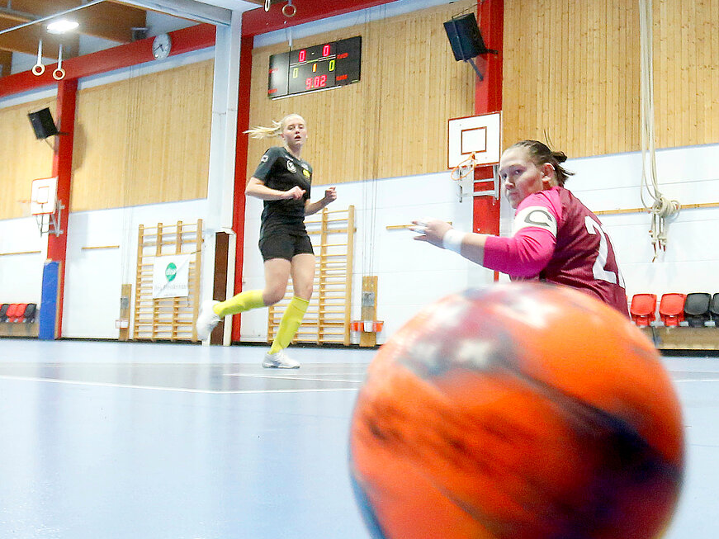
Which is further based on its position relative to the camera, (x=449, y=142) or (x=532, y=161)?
(x=449, y=142)

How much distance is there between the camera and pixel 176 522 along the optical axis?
1819 mm

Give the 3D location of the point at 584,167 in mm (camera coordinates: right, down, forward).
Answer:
(3344, -1510, 14742)

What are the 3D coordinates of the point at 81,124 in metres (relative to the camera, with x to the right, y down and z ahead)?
(-6.14, -3.21, 22.83)

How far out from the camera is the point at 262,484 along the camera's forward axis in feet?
7.41

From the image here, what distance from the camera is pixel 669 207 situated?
542 inches

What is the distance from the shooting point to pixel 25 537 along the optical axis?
1.68 meters

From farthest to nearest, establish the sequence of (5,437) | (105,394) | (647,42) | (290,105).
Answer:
(290,105) → (647,42) → (105,394) → (5,437)

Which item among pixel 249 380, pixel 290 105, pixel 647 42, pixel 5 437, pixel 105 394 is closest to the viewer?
pixel 5 437

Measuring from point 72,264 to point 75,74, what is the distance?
4.16 m

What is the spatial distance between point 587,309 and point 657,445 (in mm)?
191

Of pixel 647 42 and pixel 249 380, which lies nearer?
pixel 249 380

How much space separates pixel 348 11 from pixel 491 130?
414 centimetres

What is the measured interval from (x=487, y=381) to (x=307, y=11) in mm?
17717

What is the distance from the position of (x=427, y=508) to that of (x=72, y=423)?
2.67m

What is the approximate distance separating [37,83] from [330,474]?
22805 millimetres

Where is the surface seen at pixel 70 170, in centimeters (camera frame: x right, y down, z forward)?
(-639, -219, 2289)

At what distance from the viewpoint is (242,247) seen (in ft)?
62.5

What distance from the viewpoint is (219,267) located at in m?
18.8

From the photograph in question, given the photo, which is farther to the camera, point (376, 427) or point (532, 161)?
point (532, 161)

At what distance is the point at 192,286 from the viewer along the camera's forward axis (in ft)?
65.3

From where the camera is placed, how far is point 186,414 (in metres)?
3.92

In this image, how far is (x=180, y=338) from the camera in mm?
20161
